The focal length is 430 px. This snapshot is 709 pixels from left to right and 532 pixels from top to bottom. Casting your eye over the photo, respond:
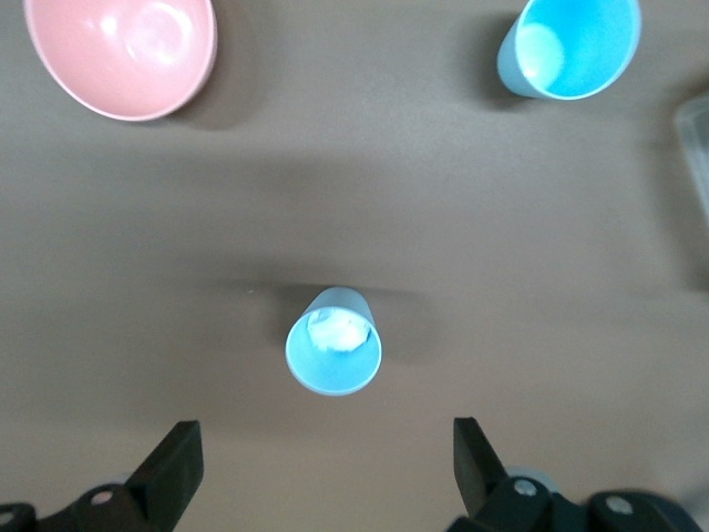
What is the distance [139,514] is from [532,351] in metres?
0.401

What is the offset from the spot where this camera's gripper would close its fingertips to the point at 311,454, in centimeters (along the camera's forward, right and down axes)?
(30.6, -3.9, 14.6)

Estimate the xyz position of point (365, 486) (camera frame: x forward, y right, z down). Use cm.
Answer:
(47.9, 0.9, 24.5)

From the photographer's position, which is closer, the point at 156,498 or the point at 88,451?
the point at 156,498

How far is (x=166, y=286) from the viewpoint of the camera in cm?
41.8

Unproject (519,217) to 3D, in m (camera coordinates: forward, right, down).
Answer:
(0.388, 0.147, -0.045)

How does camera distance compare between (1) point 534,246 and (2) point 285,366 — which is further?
(2) point 285,366

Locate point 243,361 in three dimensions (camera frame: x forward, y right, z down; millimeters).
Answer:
(440, -117, 97)

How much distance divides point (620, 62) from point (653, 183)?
146 millimetres

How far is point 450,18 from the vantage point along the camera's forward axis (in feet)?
1.130

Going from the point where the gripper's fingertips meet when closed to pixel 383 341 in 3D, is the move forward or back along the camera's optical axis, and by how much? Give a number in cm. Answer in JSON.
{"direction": "forward", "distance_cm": 26.4}

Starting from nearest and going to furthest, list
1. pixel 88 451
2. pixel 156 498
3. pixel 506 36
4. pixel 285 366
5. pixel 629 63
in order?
pixel 156 498
pixel 506 36
pixel 629 63
pixel 285 366
pixel 88 451

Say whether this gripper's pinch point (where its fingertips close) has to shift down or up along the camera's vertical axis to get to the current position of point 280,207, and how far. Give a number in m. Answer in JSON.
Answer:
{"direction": "up", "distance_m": 0.115}

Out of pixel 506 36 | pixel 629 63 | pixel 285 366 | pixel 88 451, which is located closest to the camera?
pixel 506 36

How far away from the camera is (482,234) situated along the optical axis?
39.4 cm

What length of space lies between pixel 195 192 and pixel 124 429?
28.1cm

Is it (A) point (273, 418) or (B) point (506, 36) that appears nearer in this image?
(B) point (506, 36)

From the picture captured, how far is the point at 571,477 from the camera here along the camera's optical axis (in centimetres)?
46.6

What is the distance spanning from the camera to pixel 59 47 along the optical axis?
324 mm

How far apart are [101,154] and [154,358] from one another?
20.6 centimetres

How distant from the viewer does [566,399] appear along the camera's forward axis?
43.9 cm

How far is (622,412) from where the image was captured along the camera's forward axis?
441 millimetres

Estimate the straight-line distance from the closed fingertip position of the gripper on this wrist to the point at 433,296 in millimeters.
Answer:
264

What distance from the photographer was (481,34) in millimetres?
347

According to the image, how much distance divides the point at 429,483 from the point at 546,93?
0.407m

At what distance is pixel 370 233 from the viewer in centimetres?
39.7

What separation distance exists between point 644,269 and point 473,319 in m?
0.164
